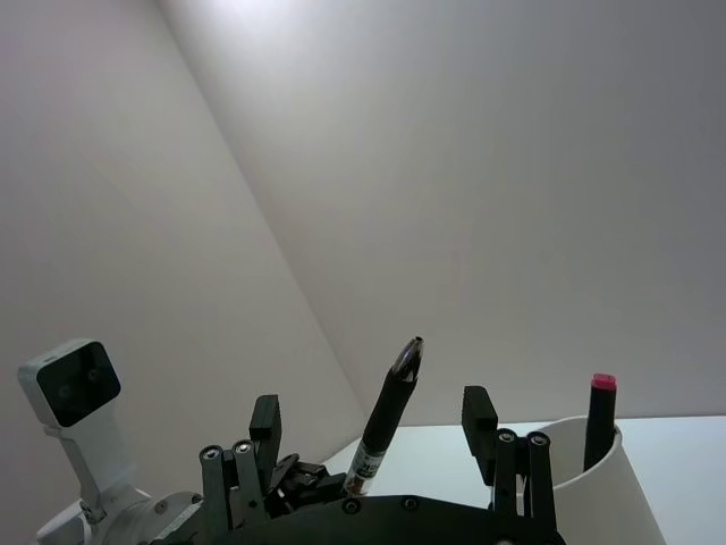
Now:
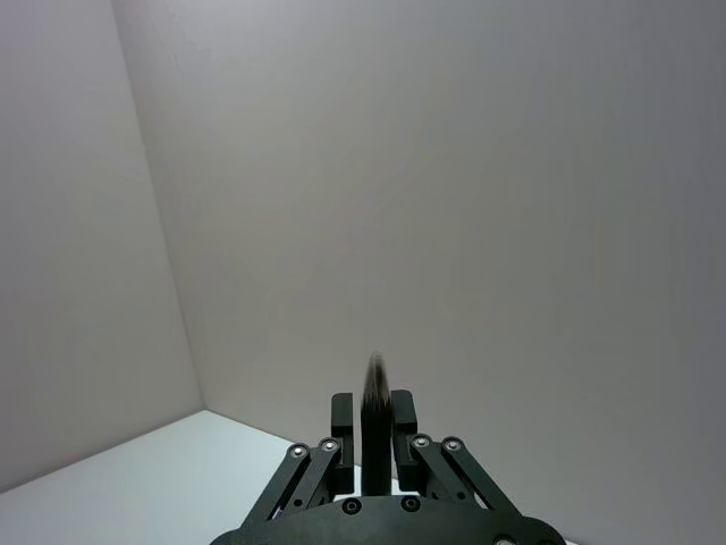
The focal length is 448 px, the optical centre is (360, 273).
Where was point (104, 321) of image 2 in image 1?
[280, 370]
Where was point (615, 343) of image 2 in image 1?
[680, 235]
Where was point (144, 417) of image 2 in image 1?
[329, 442]
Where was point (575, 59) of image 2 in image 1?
[569, 49]
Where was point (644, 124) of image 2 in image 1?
[635, 72]
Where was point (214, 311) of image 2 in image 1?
[360, 338]
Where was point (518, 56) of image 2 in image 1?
[529, 61]
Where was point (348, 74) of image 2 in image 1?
[413, 118]
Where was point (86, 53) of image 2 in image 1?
[217, 176]
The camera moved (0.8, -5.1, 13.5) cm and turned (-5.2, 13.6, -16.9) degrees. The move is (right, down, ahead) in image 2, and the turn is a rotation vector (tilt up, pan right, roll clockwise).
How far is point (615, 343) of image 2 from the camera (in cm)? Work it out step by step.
Same point in image 1: (680, 235)
Lens distortion: small
Without the rotation = (680, 235) rotated by (5.2, -13.6, 16.9) degrees = (545, 271)
Shift in y = 271 - 343 = -72 px
Pixels from centre = 271 - 273 = -2 px
Depth = (focal length * move down - pixels from centre * move ahead) / shift = (448 * (-5.1) - (-2) * 13.5) / (-72) = (-2284.8 - (-27)) / (-72) = -2257.8 / (-72) = 31.4 cm
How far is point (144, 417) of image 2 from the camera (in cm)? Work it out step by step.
Same point in image 1: (329, 442)
Lens distortion: small
Without the rotation = (329, 442) rotated by (5.2, -13.6, 16.9) degrees = (178, 373)
Shift in y = 373 - 417 = -44 px
Pixels from centre = 373 - 273 = 100 px
Depth = (focal length * move down - pixels from centre * move ahead) / shift = (448 * (-5.1) - 100 * 13.5) / (-44) = (-2284.8 - 1350) / (-44) = -3634.8 / (-44) = 82.6 cm
